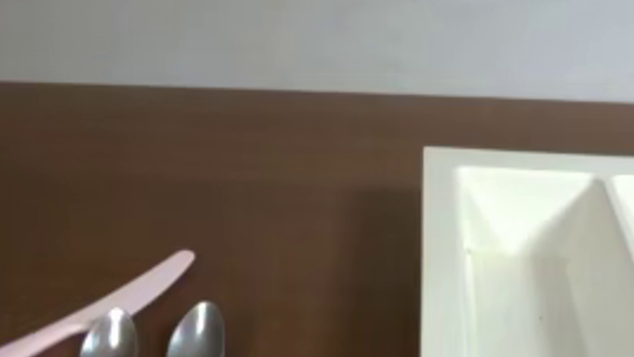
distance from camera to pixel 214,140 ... 0.557 m
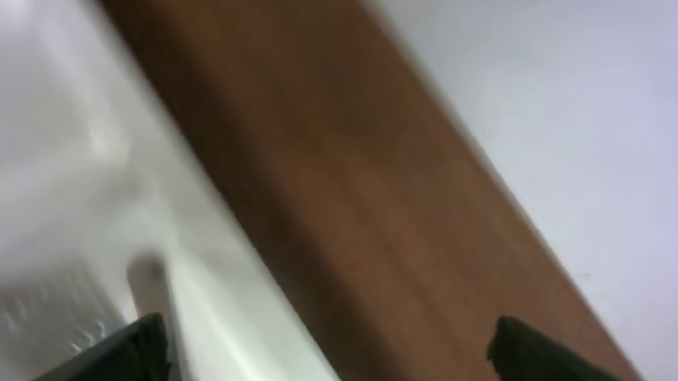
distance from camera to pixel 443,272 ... 0.253 m
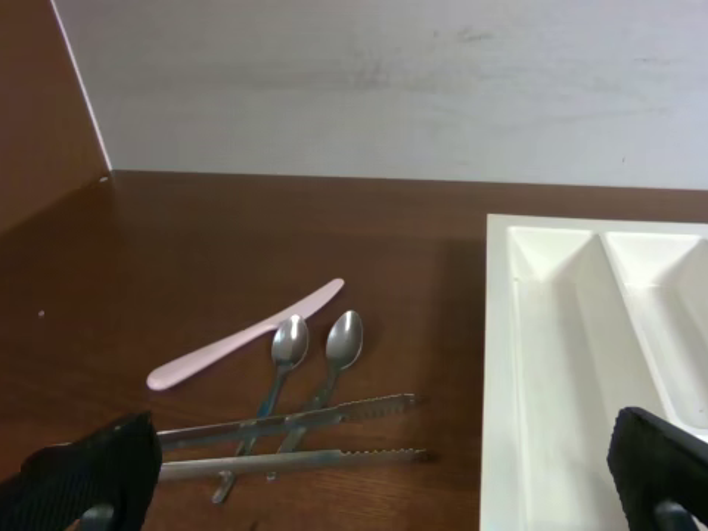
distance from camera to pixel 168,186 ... 0.663 m
